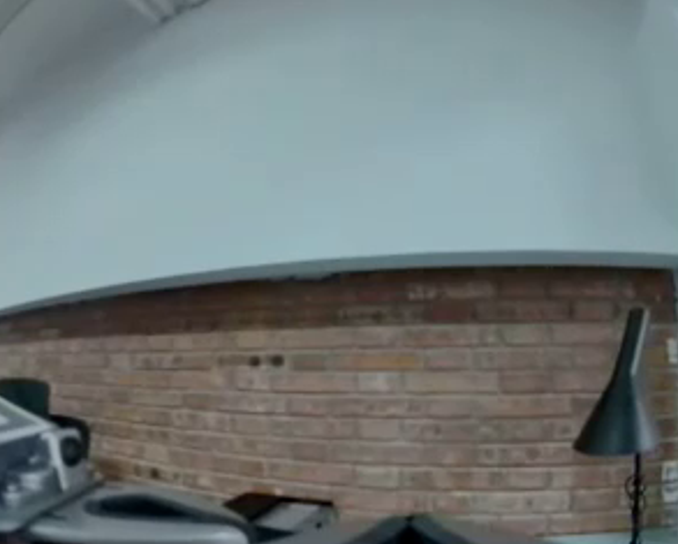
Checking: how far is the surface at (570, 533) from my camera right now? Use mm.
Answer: The depth is 537 mm.
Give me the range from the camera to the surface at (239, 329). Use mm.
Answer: Around 986 mm.
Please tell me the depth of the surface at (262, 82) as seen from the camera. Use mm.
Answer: Roughly 1079 mm from the viewpoint.
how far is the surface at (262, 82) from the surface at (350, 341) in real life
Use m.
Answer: That's roughly 0.841 m.
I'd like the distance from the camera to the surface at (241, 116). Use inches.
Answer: Depth: 41.4 in.
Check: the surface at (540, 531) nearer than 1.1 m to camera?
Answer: Yes.
